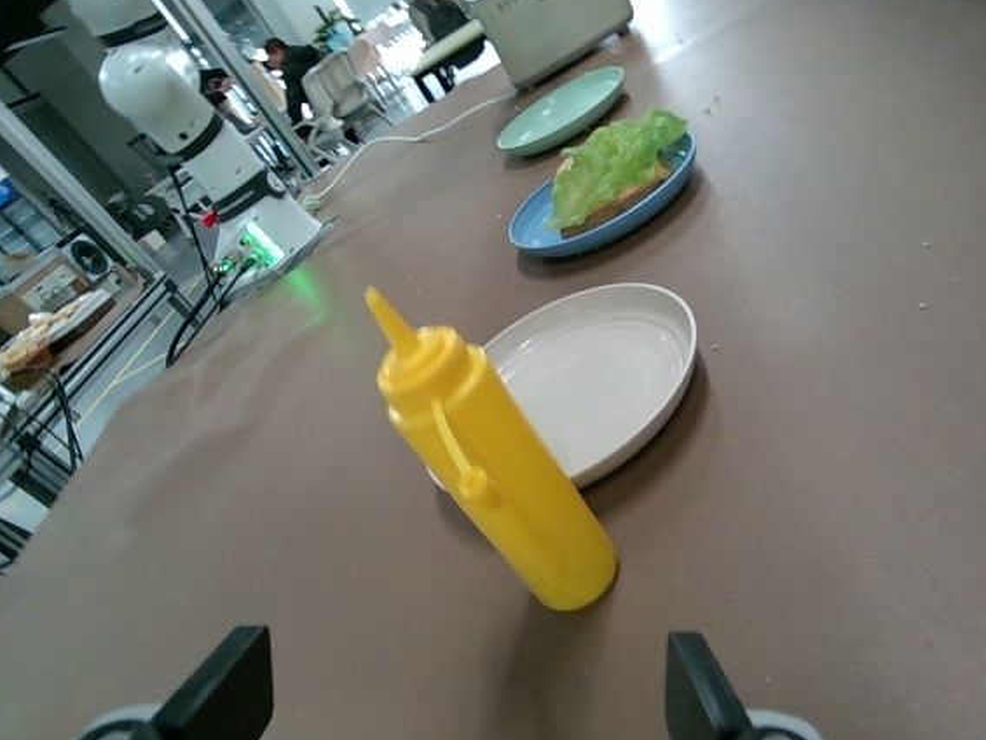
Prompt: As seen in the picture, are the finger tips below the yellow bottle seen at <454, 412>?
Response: Yes

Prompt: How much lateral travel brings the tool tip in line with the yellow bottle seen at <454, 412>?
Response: 1.3 cm left

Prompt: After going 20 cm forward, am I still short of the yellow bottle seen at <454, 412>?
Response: No

